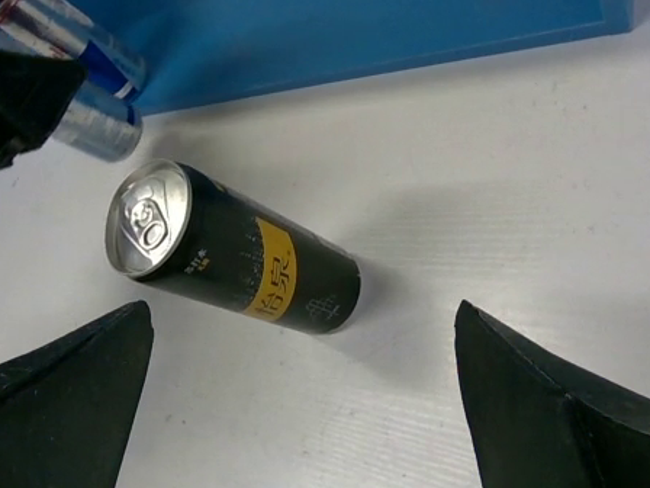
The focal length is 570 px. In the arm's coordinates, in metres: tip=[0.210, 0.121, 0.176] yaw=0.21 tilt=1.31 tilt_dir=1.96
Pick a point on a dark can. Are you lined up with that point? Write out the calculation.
Dark can: at (190, 238)
Where the gripper would land if lowered straight down: (505, 393)
Error right in the picture ≈ -0.080 m
Error up in the picture ≈ 0.052 m
Picture right, in the arm's axes = (cos(yaw), sin(yaw)) = (cos(0.21), sin(0.21)) = (0.978, 0.208)
Picture up, in the arm's axes = (-sin(yaw), cos(yaw)) = (-0.208, 0.978)
Move = error right · picture right + error up · picture up = -0.080 · (0.978, 0.208) + 0.052 · (-0.208, 0.978) = (-0.089, 0.034) m
Target = tip + move = (0.210, 0.121) + (-0.089, 0.034) = (0.121, 0.155) m
Length of the move = √((-0.089)² + 0.034²) = 0.095 m
Lined up (within 0.02 m)? 0.095 ≥ 0.02, so no
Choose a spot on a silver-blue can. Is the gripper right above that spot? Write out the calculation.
Silver-blue can: at (16, 3)
Where the gripper would land if lowered straight down: (505, 393)
Error right in the picture ≈ -0.303 m
Error up in the picture ≈ 0.302 m
Picture right, in the arm's axes = (cos(yaw), sin(yaw)) = (cos(0.21), sin(0.21)) = (0.978, 0.208)
Picture up, in the arm's axes = (-sin(yaw), cos(yaw)) = (-0.208, 0.978)
Move = error right · picture right + error up · picture up = -0.303 · (0.978, 0.208) + 0.302 · (-0.208, 0.978) = (-0.359, 0.232) m
Target = tip + move = (0.210, 0.121) + (-0.359, 0.232) = (-0.149, 0.353) m
Length of the move = √((-0.359)² + 0.232²) = 0.427 m
Lined up (within 0.02 m)? 0.427 ≥ 0.02, so no
